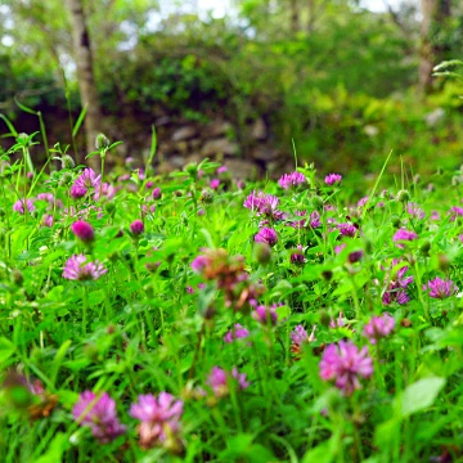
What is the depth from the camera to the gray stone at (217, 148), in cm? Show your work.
Edges: (200, 152), (239, 146)
Physical span parallel to the image plane ~ 14.5 cm
Apparent span = sqrt((239 - 200)**2 + (152 - 146)**2) = 39 px
Focal length ~ 790 px
Depth = focal length * physical span / apparent span = 790 * 14.5 / 39 = 293.7 cm
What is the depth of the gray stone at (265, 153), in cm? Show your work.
Edges: (252, 150), (279, 155)
Physical span parallel to the image plane ~ 10.5 cm
Apparent span = sqrt((279 - 252)**2 + (155 - 150)**2) = 27 px
Depth = focal length * physical span / apparent span = 790 * 10.5 / 27 = 307.2 cm
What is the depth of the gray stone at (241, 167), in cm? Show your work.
Edges: (223, 165), (256, 165)
Physical span parallel to the image plane ~ 12.2 cm
Apparent span = 256 - 223 = 33 px
Depth = focal length * physical span / apparent span = 790 * 12.2 / 33 = 292.1 cm
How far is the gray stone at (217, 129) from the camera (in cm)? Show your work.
Edges: (201, 131), (232, 130)
Physical span parallel to the image plane ~ 12.0 cm
Apparent span = sqrt((232 - 201)**2 + (131 - 130)**2) = 31 px
Depth = focal length * physical span / apparent span = 790 * 12.0 / 31 = 305.8 cm
